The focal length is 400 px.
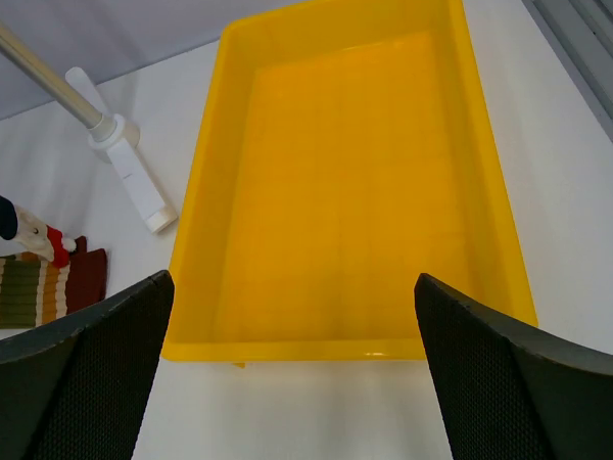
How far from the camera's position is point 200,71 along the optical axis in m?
0.526

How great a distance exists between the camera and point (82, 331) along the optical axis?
0.087 meters

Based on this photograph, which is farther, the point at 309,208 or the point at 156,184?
the point at 156,184

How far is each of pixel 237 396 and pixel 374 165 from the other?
9.08 inches

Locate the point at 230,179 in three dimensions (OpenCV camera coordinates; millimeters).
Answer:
(-76, -50, 397)

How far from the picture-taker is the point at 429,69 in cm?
40.6

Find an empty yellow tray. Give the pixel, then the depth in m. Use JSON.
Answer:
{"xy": [349, 181], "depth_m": 0.370}

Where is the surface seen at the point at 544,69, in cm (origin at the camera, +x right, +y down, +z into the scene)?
(21.7, -14.7, 36.6)

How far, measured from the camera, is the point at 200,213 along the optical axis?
1.122ft

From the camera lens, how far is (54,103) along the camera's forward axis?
0.602m

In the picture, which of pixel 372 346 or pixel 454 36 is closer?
pixel 372 346

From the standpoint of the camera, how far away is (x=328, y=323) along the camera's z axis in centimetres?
31.3

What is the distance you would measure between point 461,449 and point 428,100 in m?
0.343

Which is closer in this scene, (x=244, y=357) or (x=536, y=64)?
(x=244, y=357)

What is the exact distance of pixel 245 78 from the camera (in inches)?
18.10

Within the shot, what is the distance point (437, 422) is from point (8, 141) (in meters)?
0.680

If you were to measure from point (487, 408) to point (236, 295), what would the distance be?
10.87 inches

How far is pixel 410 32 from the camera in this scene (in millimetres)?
433
